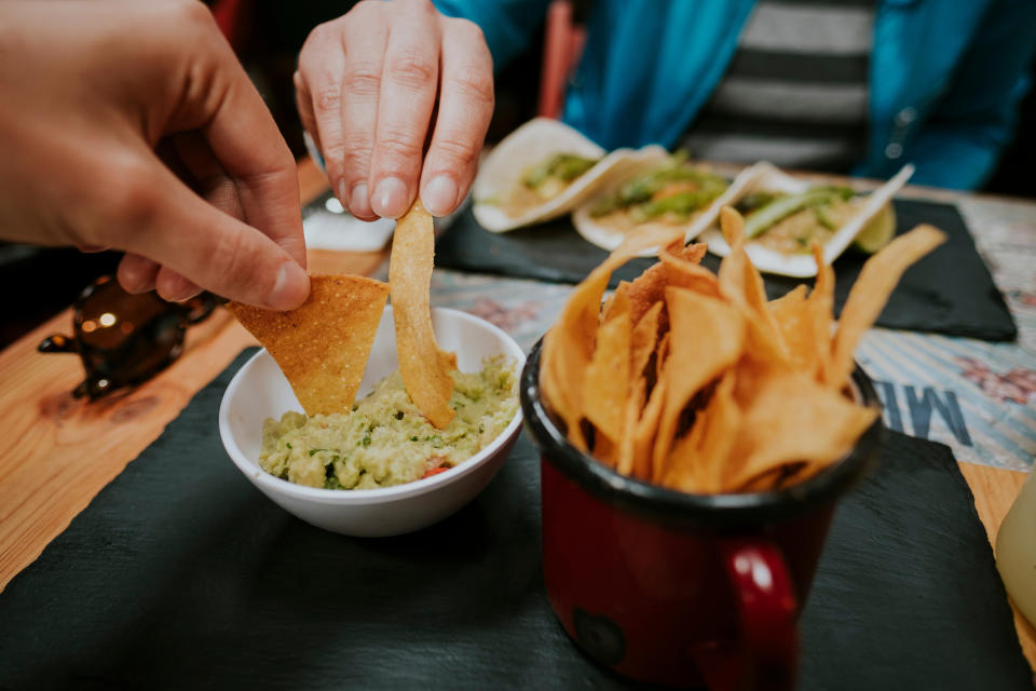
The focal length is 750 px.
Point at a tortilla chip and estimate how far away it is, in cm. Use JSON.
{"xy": [419, 316], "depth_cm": 28.6}
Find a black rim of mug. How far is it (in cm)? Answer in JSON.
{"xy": [681, 501], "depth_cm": 17.6}
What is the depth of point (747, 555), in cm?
17.3
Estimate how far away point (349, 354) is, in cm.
29.1
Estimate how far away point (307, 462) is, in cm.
25.3
